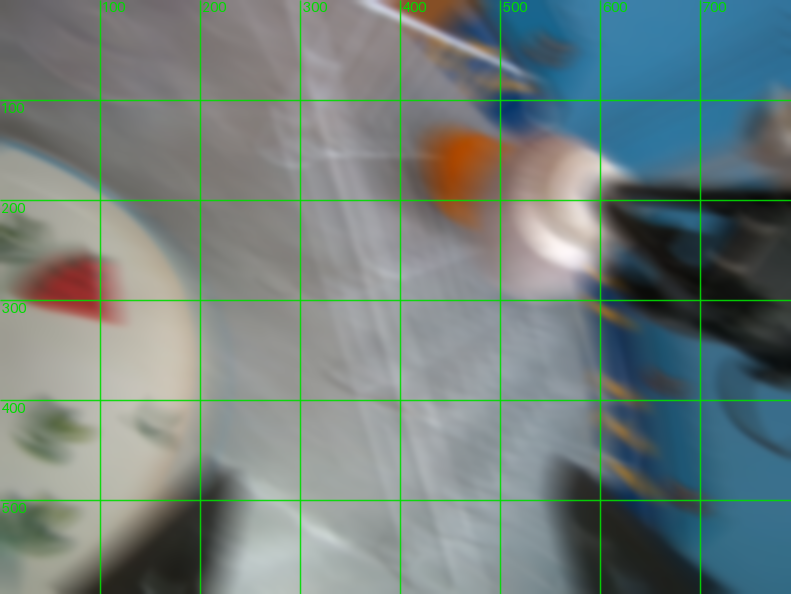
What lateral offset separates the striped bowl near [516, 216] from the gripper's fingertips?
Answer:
I'd say 8 cm to the right.
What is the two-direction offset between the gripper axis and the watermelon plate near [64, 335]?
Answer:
I'd say 16 cm to the left and 0 cm up.
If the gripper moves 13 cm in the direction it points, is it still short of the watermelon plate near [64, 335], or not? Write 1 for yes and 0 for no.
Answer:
0
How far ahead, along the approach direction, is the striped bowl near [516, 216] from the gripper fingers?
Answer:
15 cm or so.
